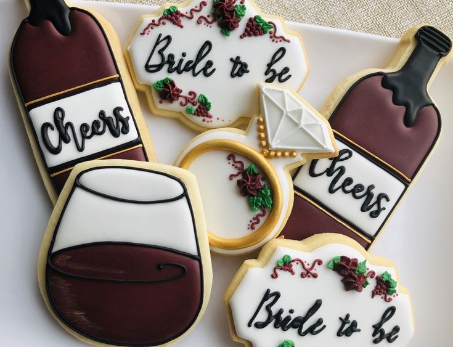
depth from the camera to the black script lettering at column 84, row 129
Around 32.5 cm.

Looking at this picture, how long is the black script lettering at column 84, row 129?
About 4.0 cm.

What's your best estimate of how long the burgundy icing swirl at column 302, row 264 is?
About 2.3 cm.

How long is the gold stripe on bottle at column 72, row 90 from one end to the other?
About 4.5 cm, I think.

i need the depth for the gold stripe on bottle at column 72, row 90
Looks like 32.5 cm.

